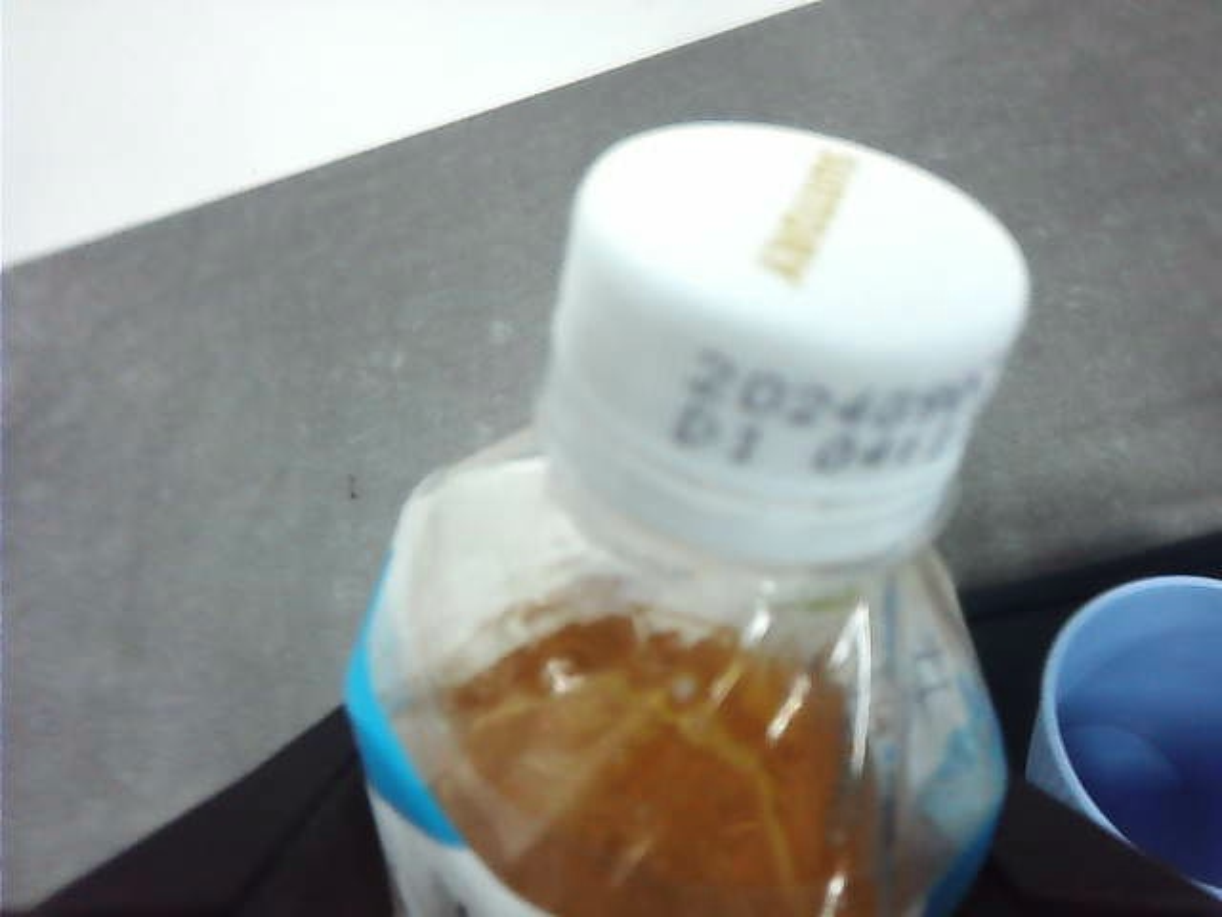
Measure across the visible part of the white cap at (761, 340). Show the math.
True span ≈ 21.5 cm
Edge pixels: (563, 274), (976, 412)
Apparent span = √((976 - 563)² + (412 - 274)²) = 435 px
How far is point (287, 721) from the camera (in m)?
0.410
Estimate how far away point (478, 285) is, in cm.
52.8
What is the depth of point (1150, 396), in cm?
39.2
